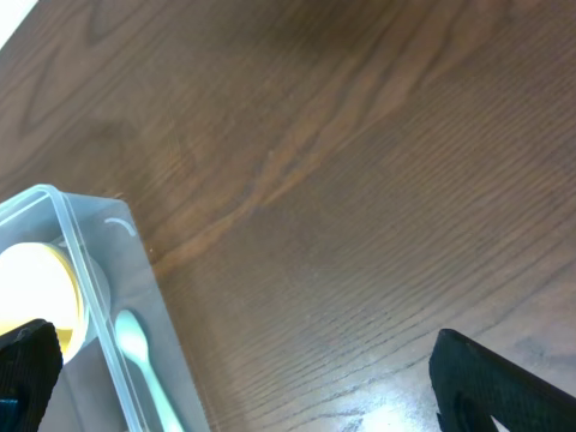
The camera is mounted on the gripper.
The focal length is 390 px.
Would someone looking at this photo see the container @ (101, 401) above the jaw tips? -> No.
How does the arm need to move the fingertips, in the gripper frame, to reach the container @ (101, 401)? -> 5.8 inches left, 10.9 inches down and 8.5 inches forward in the hand's frame.
